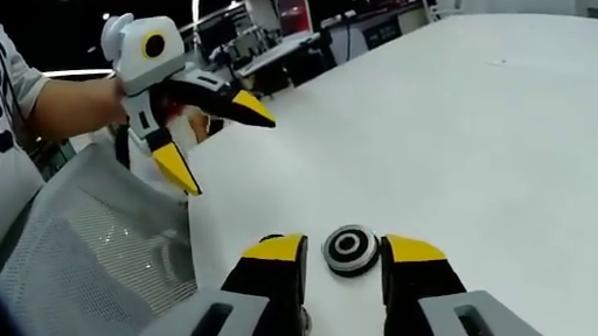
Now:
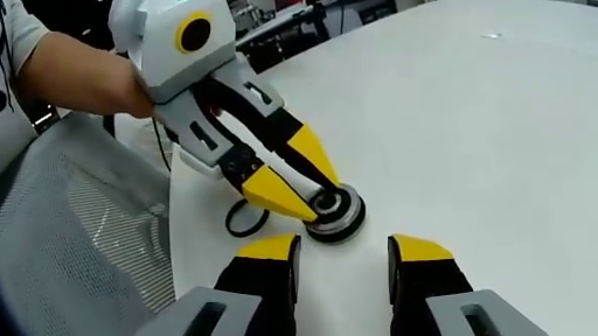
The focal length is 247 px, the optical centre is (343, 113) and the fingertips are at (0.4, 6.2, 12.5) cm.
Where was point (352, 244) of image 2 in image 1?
[368, 279]
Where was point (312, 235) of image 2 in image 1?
[330, 268]
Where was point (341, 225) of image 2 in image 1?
[359, 263]
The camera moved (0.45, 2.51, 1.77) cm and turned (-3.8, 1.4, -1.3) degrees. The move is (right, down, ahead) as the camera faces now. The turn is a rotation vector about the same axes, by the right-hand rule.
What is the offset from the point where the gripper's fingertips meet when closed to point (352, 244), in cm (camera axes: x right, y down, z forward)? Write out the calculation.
Match in image 1: (368, 279)
Lens distortion: too large to triangulate
Depth ≈ 14.3 cm
Right of the camera ≈ 0.6 cm
Down from the camera ≈ 8.4 cm
Offset = (right, down, depth) − fingertips = (0.6, 8.4, 14.3) − (0.4, 6.2, 12.5) = (0.2, 2.2, 1.8) cm
Between the fingers? no
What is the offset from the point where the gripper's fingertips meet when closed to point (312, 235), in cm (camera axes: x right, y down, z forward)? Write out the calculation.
Match in image 1: (330, 268)
Lens distortion: too large to triangulate
Depth ≈ 14.9 cm
Right of the camera ≈ -2.0 cm
Down from the camera ≈ 8.0 cm
Offset = (right, down, depth) − fingertips = (-2.0, 8.0, 14.9) − (0.4, 6.2, 12.5) = (-2.4, 1.8, 2.4) cm
Between the fingers? no
